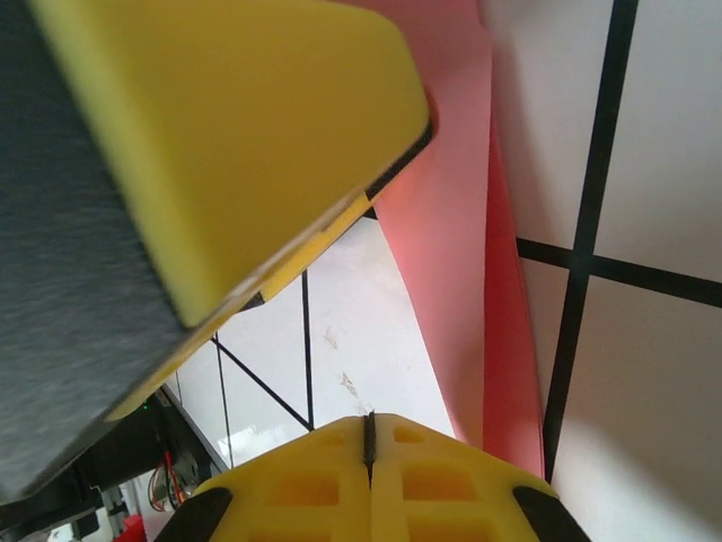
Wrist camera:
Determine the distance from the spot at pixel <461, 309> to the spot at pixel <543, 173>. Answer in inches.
Roughly 1.5 in.
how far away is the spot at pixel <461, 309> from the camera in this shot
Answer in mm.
The spot at pixel <461, 309> sits about 110 mm away.
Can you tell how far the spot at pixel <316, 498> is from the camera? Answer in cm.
7.2 cm or so.
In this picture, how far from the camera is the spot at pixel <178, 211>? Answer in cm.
That's 4.0 cm.
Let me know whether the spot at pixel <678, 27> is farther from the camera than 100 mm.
no
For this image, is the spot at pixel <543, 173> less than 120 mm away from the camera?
yes
